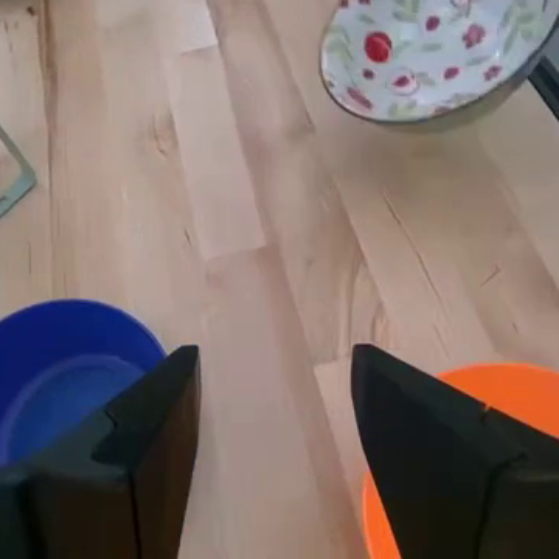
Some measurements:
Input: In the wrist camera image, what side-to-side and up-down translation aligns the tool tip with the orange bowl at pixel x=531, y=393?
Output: 11.3 cm right; 5.8 cm down
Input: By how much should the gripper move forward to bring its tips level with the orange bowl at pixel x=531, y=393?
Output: around 8.3 cm
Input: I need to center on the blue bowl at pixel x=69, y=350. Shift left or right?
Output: left
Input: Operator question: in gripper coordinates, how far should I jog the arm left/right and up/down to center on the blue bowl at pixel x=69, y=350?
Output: 9.8 cm left; 6.9 cm down
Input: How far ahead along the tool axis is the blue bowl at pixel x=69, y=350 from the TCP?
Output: around 14.2 cm
